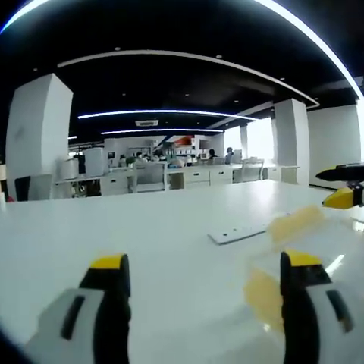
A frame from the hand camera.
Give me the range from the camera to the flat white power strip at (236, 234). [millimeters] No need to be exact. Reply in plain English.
The flat white power strip at (236, 234) sits 320 mm from the camera.

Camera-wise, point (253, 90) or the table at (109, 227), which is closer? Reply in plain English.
Of point (253, 90) and the table at (109, 227), nearest the camera position is the table at (109, 227).

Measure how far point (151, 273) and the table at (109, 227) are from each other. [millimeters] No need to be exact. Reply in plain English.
The Euclidean distance from point (151, 273) to the table at (109, 227) measures 237 mm.

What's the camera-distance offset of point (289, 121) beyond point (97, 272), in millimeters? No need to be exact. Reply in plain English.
Along the optical axis, point (289, 121) is offset behind point (97, 272) by 3483 mm.

